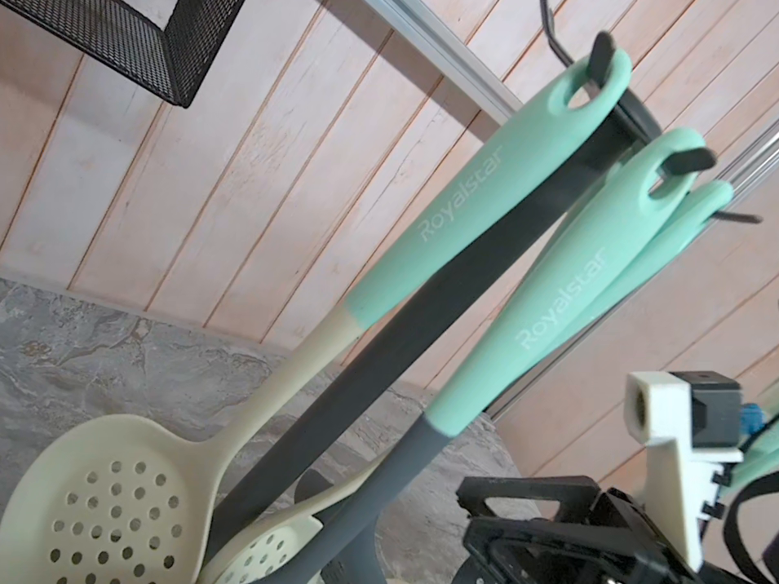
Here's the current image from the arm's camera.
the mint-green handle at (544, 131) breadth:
1.9 centimetres
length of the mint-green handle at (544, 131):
11.5 centimetres
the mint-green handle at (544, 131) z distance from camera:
15.7 centimetres
